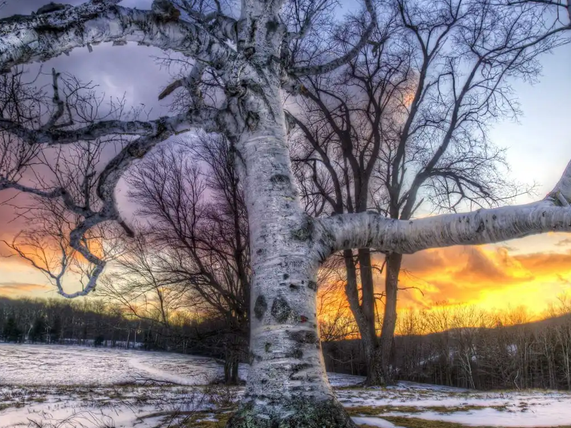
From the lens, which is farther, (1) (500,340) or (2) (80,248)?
(1) (500,340)

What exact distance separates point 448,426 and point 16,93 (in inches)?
217

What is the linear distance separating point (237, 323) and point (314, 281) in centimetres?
1129

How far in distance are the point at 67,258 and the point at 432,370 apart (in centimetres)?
4547

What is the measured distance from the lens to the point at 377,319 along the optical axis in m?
12.3

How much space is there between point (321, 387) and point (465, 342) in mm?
46032

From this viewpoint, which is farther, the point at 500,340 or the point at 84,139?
the point at 500,340

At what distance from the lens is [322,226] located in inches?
141

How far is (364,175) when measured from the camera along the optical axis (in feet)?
37.5

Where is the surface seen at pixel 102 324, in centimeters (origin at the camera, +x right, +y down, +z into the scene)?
(-2182, 1408, 5497)

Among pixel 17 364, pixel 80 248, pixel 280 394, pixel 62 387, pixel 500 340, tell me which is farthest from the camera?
pixel 500 340

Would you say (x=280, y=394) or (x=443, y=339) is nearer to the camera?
(x=280, y=394)

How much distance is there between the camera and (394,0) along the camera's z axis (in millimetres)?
9729

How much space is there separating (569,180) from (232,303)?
12609 mm

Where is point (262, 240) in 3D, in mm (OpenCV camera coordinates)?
(-146, 233, 3441)

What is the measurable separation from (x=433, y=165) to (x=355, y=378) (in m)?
22.9

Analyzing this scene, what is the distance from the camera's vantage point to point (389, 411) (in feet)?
16.3

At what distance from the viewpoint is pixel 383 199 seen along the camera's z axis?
11820mm

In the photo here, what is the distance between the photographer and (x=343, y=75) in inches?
447

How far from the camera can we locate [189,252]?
14.9 m

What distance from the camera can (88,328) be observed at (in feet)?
218

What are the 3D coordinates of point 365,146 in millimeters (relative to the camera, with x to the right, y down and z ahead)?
(2442, -1930, 11713)

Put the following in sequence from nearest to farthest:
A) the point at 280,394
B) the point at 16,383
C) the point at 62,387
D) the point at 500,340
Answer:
the point at 280,394
the point at 62,387
the point at 16,383
the point at 500,340
